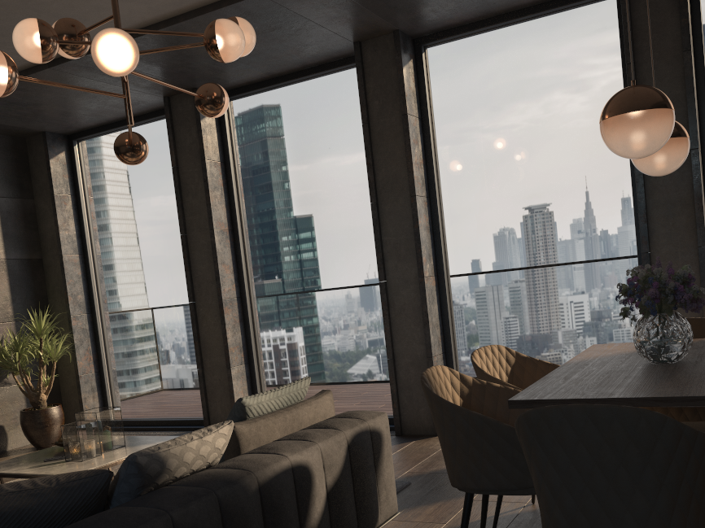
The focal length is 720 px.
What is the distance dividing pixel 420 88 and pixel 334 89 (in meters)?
0.78

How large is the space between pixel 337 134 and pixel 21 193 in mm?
3410

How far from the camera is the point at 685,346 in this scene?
2626 mm

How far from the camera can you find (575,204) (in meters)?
5.09

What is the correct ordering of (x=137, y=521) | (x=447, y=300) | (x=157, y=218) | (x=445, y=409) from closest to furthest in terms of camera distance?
1. (x=137, y=521)
2. (x=445, y=409)
3. (x=447, y=300)
4. (x=157, y=218)

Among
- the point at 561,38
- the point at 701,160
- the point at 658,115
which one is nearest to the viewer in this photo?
the point at 658,115

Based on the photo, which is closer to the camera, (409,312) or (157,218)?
(409,312)

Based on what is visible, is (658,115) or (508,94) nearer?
(658,115)

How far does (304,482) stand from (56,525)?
880mm

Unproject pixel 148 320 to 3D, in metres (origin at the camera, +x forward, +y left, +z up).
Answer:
(7.09, 2.00, -0.55)

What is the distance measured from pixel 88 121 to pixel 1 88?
4292mm

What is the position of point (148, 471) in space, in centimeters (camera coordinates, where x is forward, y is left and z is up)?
(228, 66, -67)

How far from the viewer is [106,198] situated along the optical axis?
7.31m

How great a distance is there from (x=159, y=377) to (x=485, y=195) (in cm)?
371

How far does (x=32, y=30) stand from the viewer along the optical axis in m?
3.29

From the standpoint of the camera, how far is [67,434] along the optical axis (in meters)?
4.32

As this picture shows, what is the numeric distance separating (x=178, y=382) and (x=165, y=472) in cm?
473

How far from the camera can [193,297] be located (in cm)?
644

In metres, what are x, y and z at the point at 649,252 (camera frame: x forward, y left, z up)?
(4.58, -1.90, 0.07)

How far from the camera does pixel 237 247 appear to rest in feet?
21.3

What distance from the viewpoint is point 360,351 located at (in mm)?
5956

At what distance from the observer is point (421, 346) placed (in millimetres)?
5392
